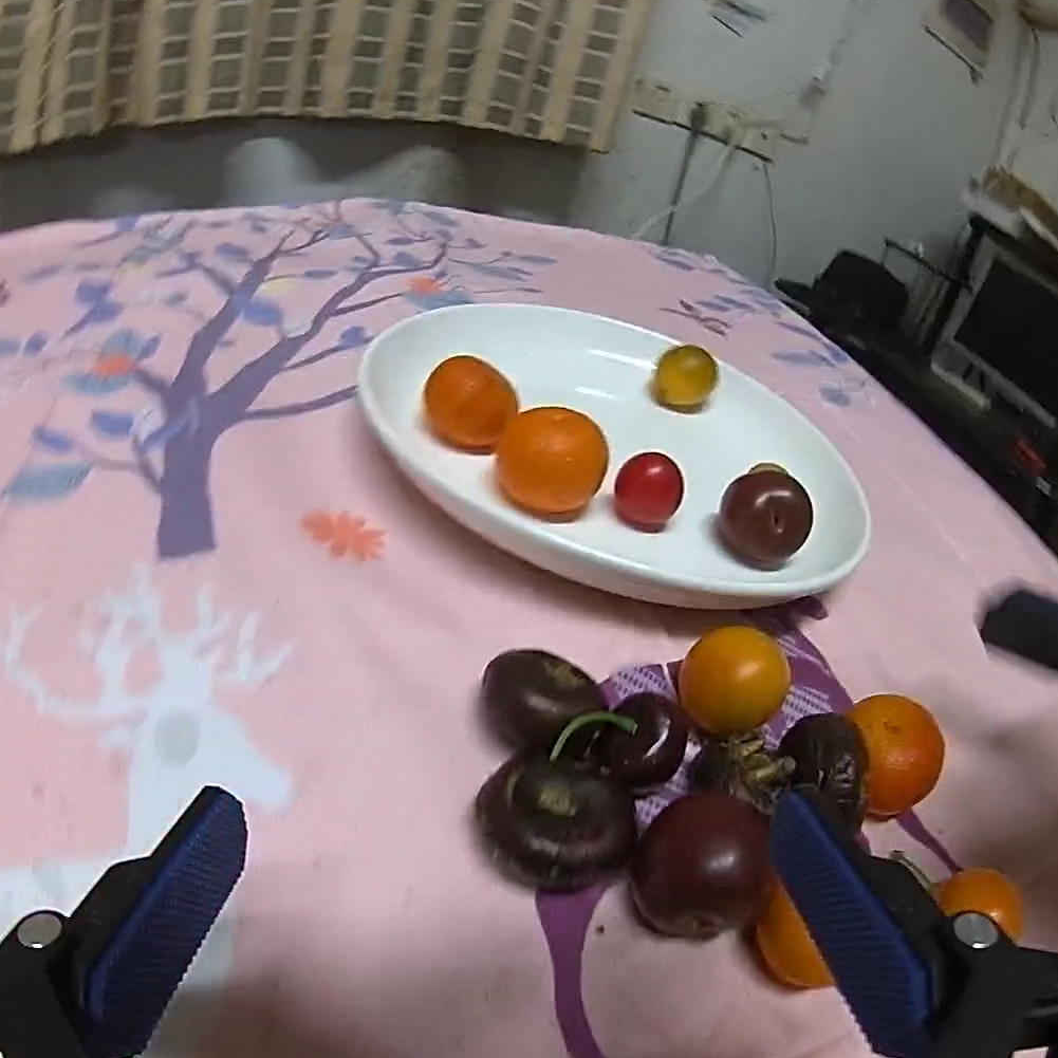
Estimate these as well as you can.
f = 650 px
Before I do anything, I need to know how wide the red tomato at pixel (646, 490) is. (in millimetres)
Just about 28mm.
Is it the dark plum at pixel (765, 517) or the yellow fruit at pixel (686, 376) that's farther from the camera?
Looks like the yellow fruit.
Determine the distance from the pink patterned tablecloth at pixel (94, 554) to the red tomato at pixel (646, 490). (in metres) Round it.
I'd say 0.21m.
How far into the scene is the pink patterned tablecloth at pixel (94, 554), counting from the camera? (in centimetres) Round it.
20cm.
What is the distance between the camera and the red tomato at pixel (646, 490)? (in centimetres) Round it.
25cm.
